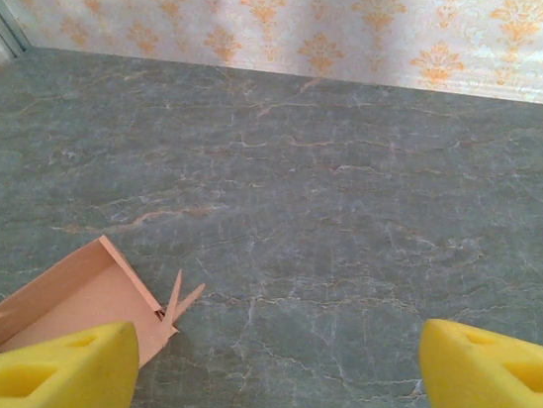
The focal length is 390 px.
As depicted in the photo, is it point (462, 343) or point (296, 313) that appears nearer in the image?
point (462, 343)

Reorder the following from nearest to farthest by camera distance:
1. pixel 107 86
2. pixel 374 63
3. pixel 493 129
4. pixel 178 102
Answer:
pixel 493 129 → pixel 374 63 → pixel 178 102 → pixel 107 86

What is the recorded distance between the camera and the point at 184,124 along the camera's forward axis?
0.495 metres

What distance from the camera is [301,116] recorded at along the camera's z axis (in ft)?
1.549

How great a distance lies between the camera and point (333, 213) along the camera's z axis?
0.375 meters

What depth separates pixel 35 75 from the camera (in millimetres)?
634

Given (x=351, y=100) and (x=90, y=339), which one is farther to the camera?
(x=351, y=100)

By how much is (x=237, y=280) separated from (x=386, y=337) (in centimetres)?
13.2

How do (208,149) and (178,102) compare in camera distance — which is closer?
(208,149)

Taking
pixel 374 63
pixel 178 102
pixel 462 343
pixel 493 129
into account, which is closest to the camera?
pixel 462 343

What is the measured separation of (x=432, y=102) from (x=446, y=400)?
435 mm

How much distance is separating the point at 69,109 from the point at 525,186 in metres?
0.580

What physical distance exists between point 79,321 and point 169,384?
104 millimetres

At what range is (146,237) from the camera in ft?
1.280

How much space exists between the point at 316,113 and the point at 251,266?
0.716 ft

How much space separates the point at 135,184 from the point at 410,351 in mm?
326

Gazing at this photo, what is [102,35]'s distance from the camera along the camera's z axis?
61.7 cm

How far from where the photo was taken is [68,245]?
0.399 meters

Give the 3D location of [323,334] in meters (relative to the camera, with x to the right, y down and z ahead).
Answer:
(0.041, 0.102, 0.305)

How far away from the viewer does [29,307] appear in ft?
1.094

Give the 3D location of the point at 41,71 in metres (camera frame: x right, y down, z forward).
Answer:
(-0.384, -0.220, 0.638)

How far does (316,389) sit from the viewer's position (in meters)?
0.281

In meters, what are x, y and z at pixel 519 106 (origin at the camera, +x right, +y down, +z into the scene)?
(0.283, -0.111, 0.429)
